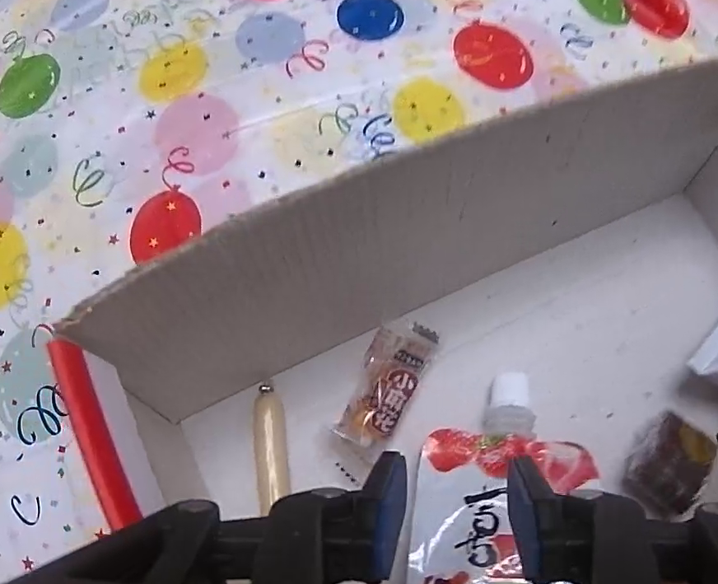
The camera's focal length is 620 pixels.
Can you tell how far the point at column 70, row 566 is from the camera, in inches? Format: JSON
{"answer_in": 3.0}
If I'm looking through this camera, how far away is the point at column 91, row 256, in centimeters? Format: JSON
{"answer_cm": 27.2}
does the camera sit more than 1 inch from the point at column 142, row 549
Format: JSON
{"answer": true}
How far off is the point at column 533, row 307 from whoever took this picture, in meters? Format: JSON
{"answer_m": 0.259}
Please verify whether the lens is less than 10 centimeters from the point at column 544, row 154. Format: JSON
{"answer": false}
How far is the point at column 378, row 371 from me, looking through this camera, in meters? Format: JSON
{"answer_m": 0.236}
